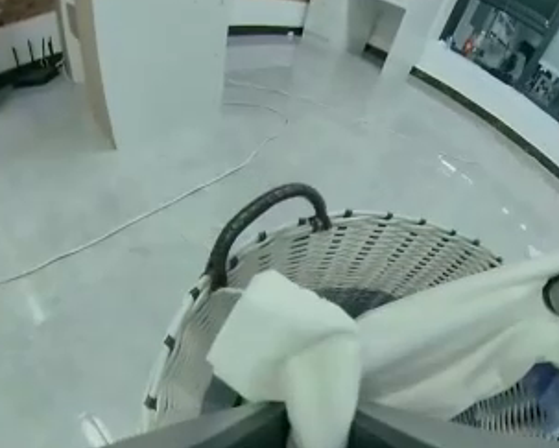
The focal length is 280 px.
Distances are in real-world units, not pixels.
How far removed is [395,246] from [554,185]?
101.77 inches

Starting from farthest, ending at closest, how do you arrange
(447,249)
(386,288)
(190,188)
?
(190,188) > (386,288) > (447,249)

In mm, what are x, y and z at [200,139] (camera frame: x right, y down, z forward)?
(-300, -324, 1036)

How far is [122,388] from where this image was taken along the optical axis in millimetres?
450

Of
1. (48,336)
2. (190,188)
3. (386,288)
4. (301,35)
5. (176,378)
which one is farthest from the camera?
(301,35)

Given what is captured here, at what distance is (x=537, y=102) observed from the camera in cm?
201.4

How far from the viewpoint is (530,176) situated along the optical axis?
64.38 inches

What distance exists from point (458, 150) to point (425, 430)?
6.115 feet

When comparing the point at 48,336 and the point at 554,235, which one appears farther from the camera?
the point at 554,235

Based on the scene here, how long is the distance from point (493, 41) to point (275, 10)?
2.124 metres

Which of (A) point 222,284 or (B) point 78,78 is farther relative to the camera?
(B) point 78,78

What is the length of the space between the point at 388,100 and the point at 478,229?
1.192 metres

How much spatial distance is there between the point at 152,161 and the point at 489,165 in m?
1.872

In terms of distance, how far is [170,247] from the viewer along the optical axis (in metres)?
0.691

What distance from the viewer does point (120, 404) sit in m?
0.428

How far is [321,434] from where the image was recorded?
75mm

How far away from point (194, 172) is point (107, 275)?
0.432 metres

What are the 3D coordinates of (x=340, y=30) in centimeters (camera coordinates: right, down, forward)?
(53.1, -183.2, 234.5)

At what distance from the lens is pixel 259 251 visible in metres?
0.241

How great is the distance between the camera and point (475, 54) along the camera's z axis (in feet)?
7.477

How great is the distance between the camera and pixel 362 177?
1051mm

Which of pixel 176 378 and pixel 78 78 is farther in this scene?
pixel 78 78

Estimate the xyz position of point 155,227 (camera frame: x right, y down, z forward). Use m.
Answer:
(-0.334, 0.005, 0.726)
